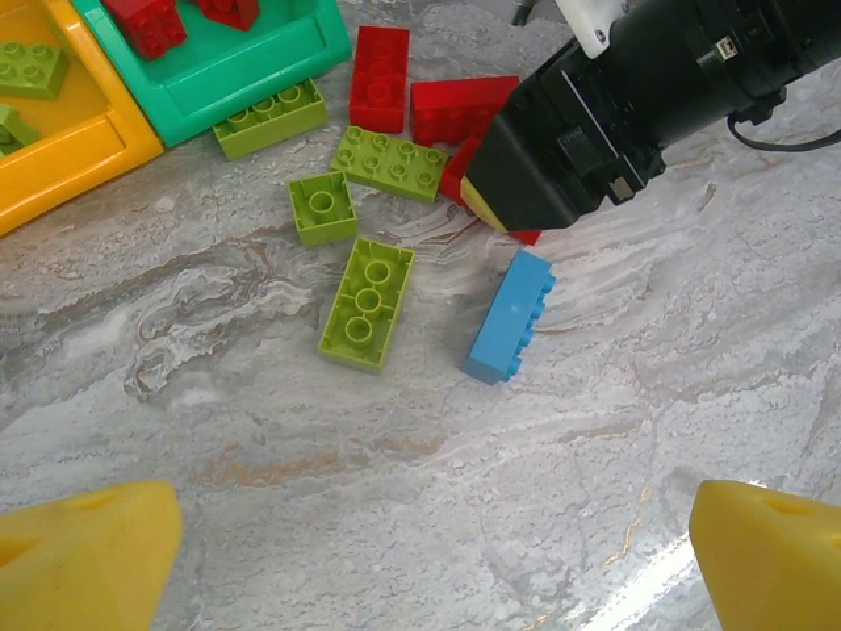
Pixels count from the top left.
If the blue lego at pixel <511, 317>'s image x-coordinate (increasing rightward) were mistakenly reported using the lime lego at pixel <369, 303>'s, would the value be too large or too small?
Too small.
In image pixel coordinates, with x growing rightward, does the blue lego at pixel <511, 317> have a larger x value than the lime lego at pixel <369, 303>?
Yes.
